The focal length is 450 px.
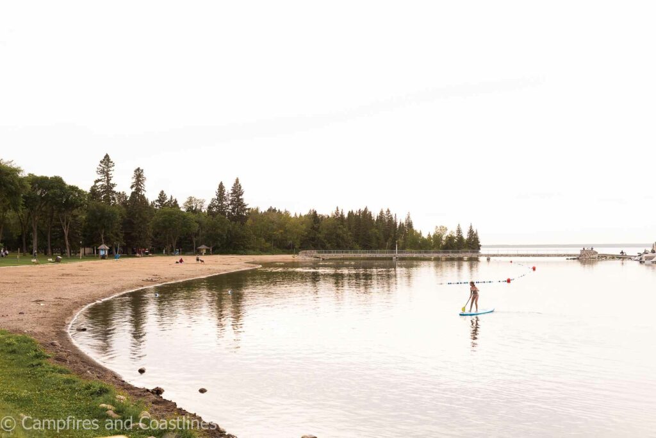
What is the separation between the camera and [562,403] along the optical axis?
17562 millimetres

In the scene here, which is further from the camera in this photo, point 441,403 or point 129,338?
point 129,338

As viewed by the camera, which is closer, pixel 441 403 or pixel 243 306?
pixel 441 403

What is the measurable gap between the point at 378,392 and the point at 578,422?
7255 millimetres

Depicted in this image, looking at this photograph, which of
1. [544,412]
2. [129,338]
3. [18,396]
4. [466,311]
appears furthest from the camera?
[466,311]

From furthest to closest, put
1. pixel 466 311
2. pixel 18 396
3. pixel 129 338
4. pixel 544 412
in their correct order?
pixel 466 311, pixel 129 338, pixel 544 412, pixel 18 396

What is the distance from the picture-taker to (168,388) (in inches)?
715

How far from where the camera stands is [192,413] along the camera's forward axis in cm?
1529

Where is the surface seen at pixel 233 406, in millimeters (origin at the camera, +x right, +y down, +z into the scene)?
(-3489, 6906, 16562)

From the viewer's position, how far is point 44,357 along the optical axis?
18500 millimetres

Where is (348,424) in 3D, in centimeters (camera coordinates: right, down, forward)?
(71, 702, 1536)

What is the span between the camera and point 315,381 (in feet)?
64.8

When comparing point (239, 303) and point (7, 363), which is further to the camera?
point (239, 303)

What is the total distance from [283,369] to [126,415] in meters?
9.50

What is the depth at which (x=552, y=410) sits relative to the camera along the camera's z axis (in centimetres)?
1688

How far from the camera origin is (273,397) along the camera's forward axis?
17562mm

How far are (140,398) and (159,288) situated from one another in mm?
42408

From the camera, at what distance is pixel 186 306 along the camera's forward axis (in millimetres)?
40188

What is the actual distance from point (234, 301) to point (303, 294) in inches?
409

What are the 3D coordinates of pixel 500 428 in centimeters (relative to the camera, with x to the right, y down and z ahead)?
(581, 704, 1509)

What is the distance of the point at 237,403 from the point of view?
1692 cm

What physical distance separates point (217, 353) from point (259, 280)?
47.1 metres

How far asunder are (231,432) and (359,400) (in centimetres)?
555
